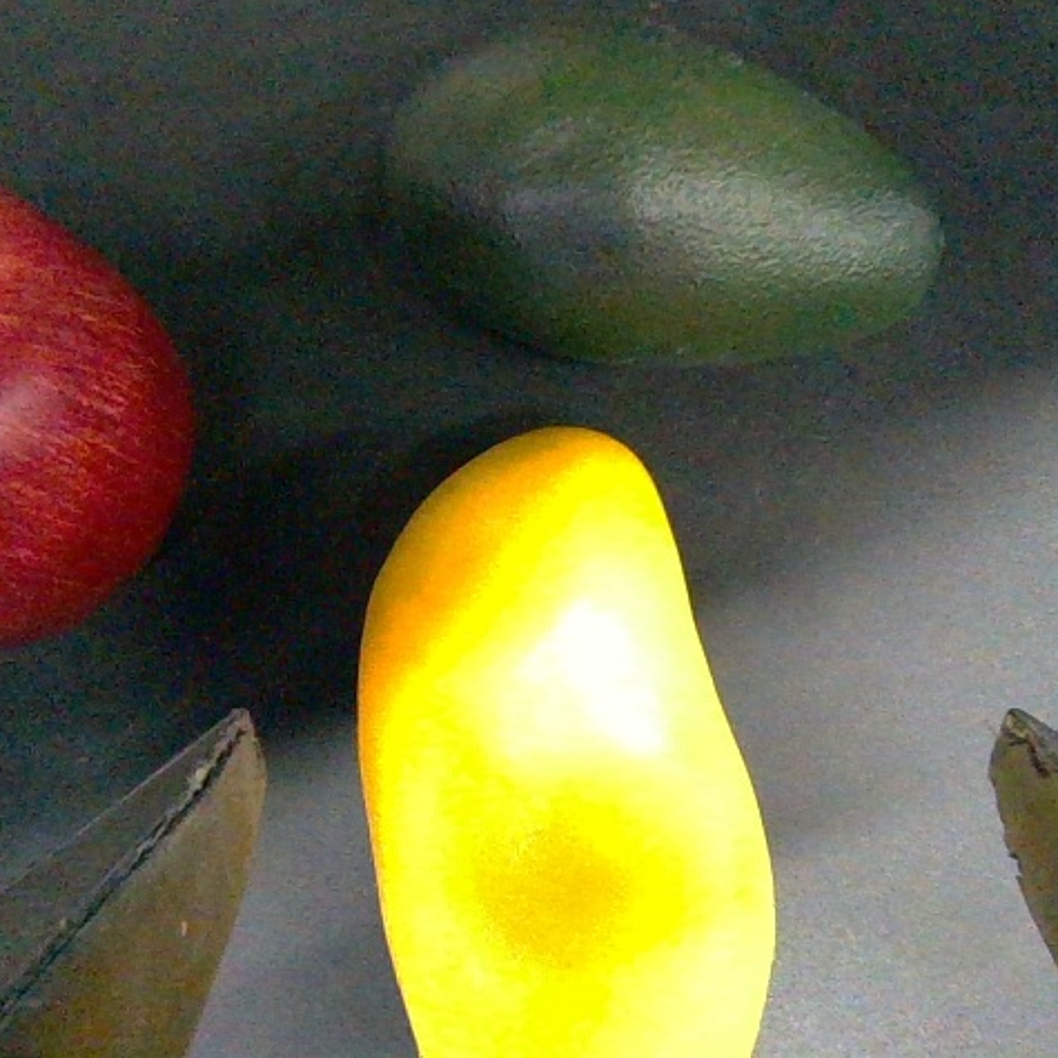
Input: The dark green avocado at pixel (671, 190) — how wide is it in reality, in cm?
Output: 5.2 centimetres wide.
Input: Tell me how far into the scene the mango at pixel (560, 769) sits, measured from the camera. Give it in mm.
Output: About 122 millimetres from the camera.
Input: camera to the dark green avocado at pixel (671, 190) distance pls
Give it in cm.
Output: 13.6 centimetres or so.
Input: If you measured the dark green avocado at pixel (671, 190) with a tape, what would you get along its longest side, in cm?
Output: My estimate is 9.3 centimetres.
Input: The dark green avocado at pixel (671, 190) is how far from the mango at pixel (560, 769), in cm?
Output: I get 8.8 centimetres.
